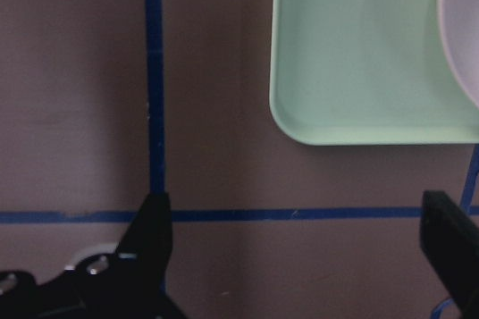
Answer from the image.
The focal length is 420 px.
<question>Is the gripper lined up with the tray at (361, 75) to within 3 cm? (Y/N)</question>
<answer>N</answer>
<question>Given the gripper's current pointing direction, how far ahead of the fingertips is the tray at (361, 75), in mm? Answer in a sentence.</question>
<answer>Ignoring sideways offset, the tray at (361, 75) is ahead of the fingertips along the gripper's axis by 134 mm.</answer>
